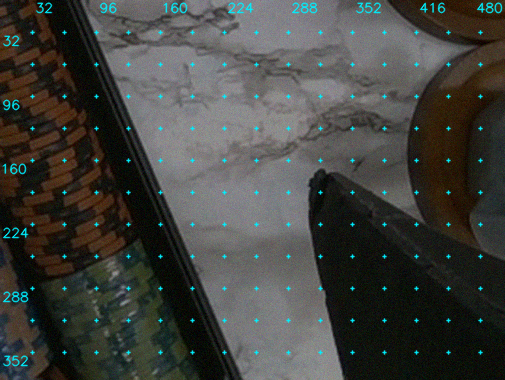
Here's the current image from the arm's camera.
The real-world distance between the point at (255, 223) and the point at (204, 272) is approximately 0.03 meters.
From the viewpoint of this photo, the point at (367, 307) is 0.12 meters away.
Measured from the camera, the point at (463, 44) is 0.35 meters away.
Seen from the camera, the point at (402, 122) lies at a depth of 0.34 meters.
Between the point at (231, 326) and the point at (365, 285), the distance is 0.19 meters.
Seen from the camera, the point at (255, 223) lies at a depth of 0.31 meters.
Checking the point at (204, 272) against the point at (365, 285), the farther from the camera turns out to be the point at (204, 272).
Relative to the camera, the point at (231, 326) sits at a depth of 0.31 meters.
